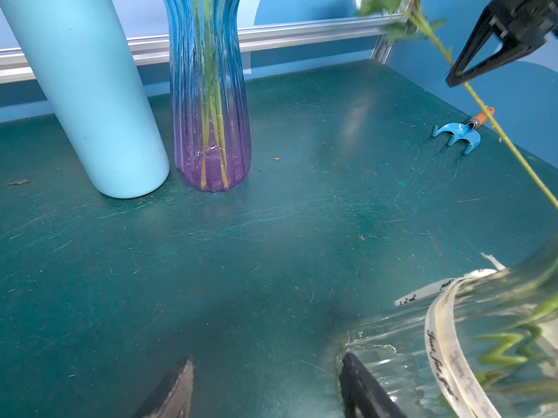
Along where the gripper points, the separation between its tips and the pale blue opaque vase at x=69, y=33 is 15.2 cm.
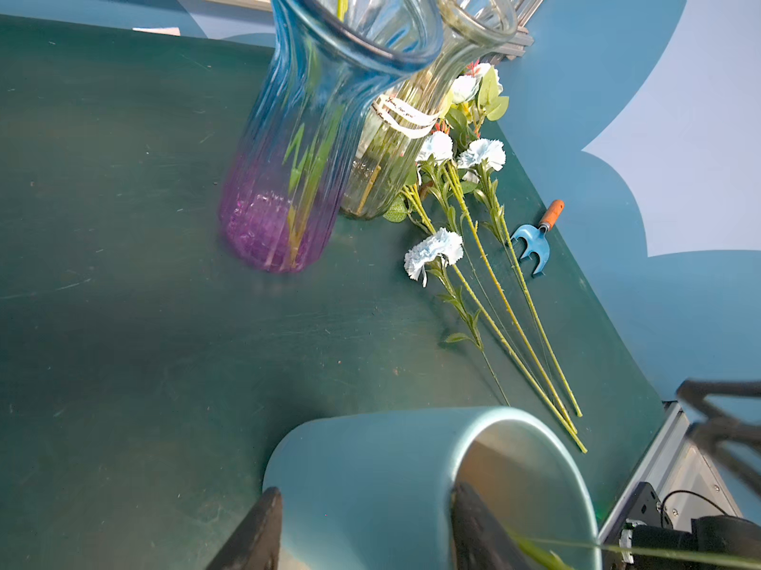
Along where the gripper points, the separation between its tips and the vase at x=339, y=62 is 13.3 cm.
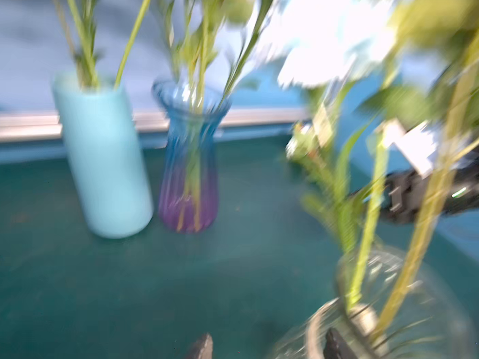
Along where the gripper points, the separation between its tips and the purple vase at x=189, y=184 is 25.8 cm.
